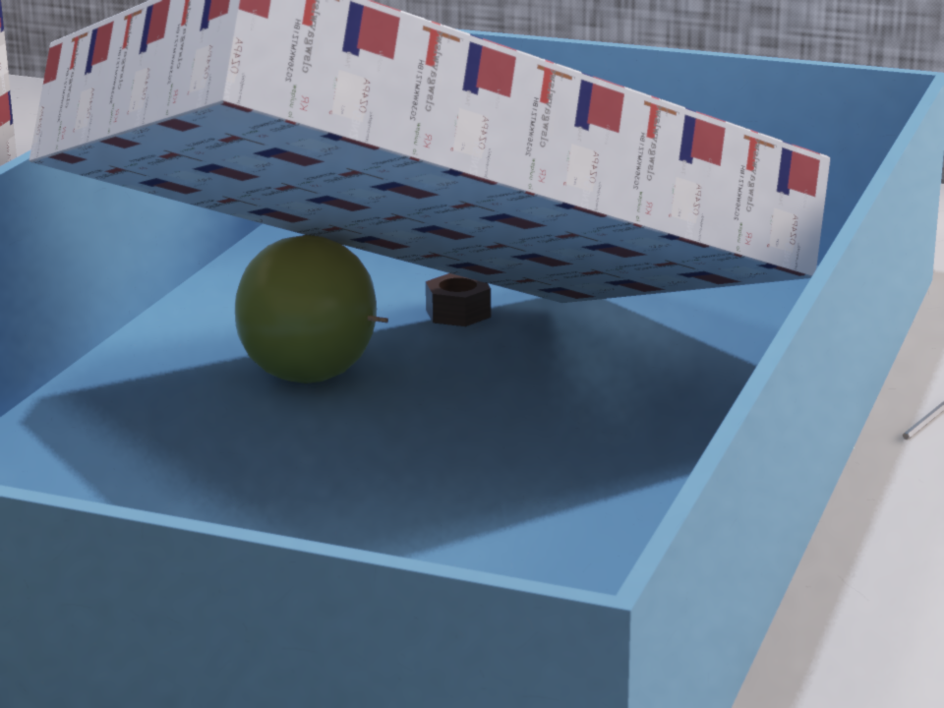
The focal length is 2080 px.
how far away is the box located at x=427, y=148 from the camera in this shot
Report lengths in millimetres. A rough figure will do. Return JSON.

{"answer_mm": 844}

What's nearer the camera in this picture, point x=864, y=554 or the nut located at x=457, y=300? Return JSON.

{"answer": "point x=864, y=554"}

From this vantage point, how far off is point x=74, y=348, in millimetres? A rough figure will do. Return JSON.

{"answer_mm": 1065}

How far does the camera sit from point x=73, y=263, in millimetres? A rough figure will do. Return JSON.

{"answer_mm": 1052}

Calculate the distance from point x=135, y=162 to the box located at x=427, y=148. Report lengths in millimetres. A rough figure will do. Return JSON.

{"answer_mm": 155}

